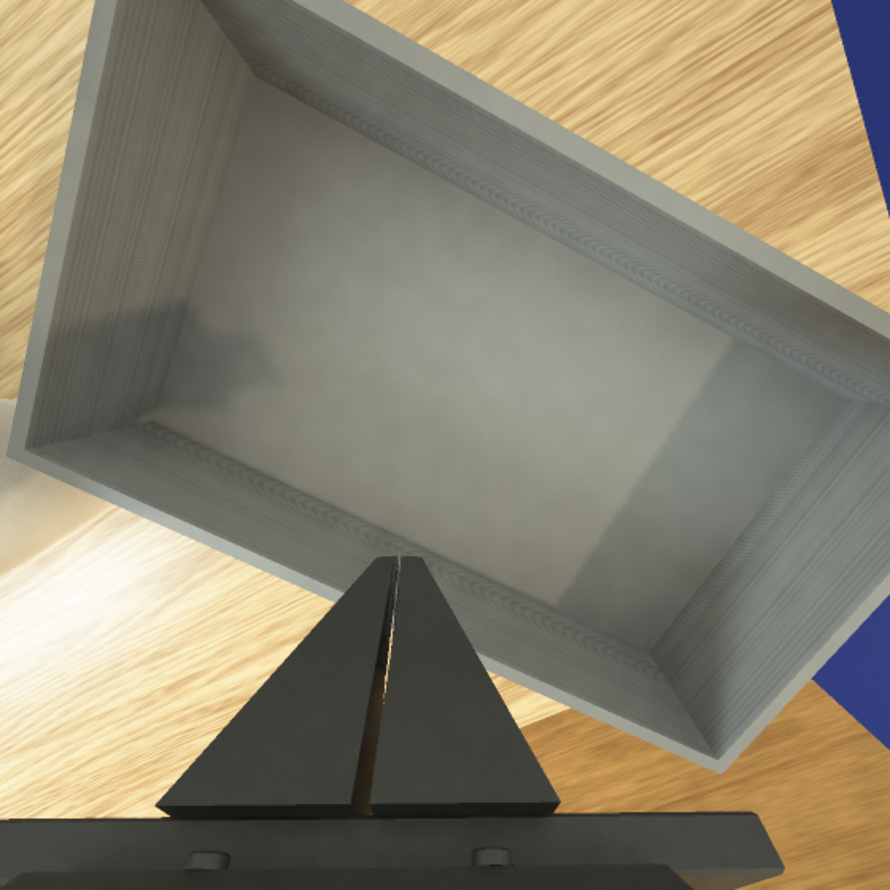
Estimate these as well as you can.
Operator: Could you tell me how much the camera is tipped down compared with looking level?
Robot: About 76°
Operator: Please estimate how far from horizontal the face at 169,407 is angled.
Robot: About 0°
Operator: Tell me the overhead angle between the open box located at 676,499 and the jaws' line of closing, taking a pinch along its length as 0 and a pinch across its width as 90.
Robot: About 25°
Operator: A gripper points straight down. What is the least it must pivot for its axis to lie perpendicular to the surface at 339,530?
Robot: About 90°
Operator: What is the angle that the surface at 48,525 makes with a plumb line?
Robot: About 8°
